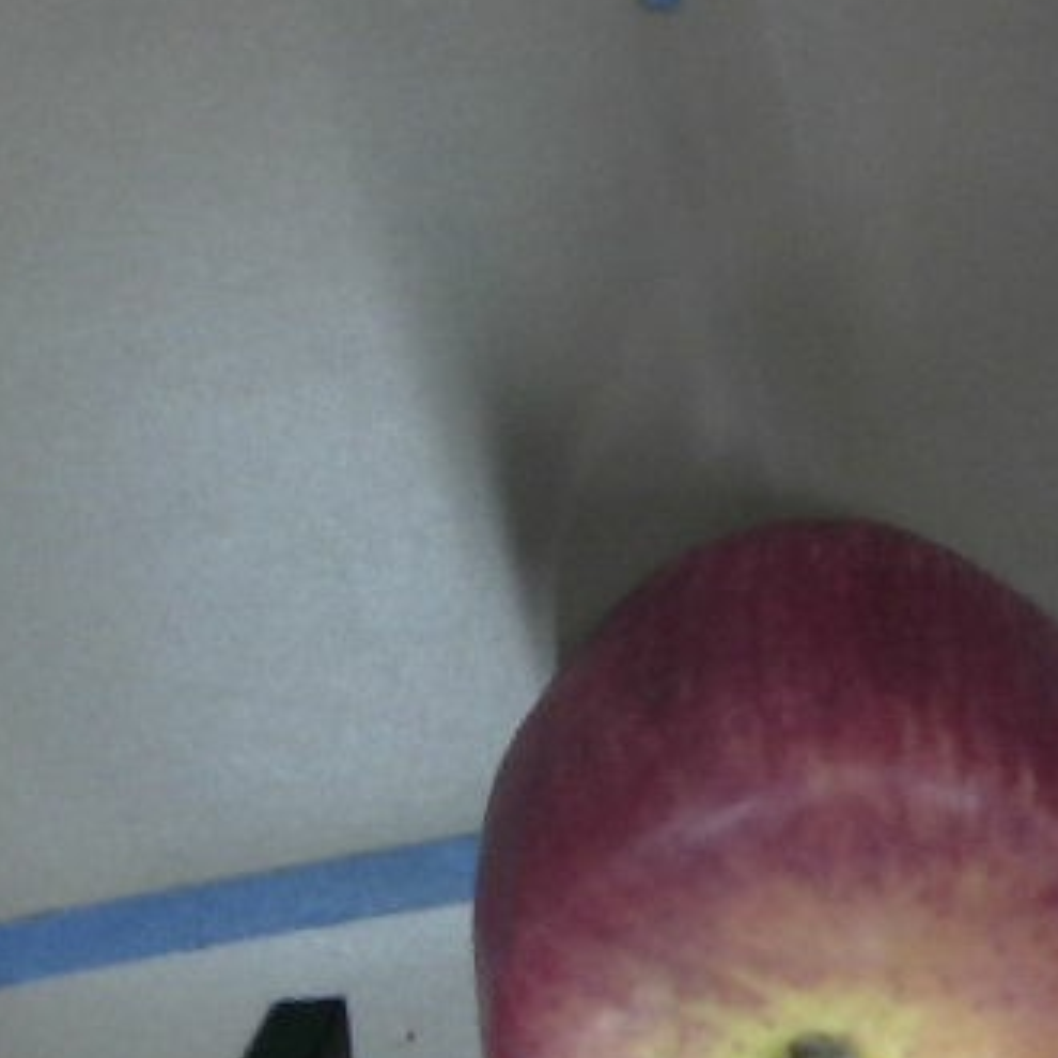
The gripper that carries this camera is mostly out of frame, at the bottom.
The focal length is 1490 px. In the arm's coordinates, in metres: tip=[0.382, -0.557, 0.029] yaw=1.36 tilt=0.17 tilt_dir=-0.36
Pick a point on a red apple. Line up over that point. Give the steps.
Red apple: at (841, 921)
Going straight down, the gripper lands at: (795, 1024)
Gap right in the picture ≈ 0.002 m
Gap up in the picture ≈ 0.031 m
Picture right, in the arm's axes = (cos(yaw), sin(yaw)) = (cos(1.36), sin(1.36)) = (0.209, 0.978)
Picture up, in the arm's axes = (-sin(yaw), cos(yaw)) = (-0.978, 0.209)
Move = gap right × picture right + gap up × picture up = 0.002 × (0.209, 0.978) + 0.031 × (-0.978, 0.209) = (-0.030, 0.008) m
New position = tip + move = (0.382, -0.557) + (-0.030, 0.008) = (0.352, -0.549) m
Distance to move = √((-0.030)² + 0.008²) = 0.031 m
Lined up before moving (within 0.02 m)? 0.031 ≥ 0.02, so no
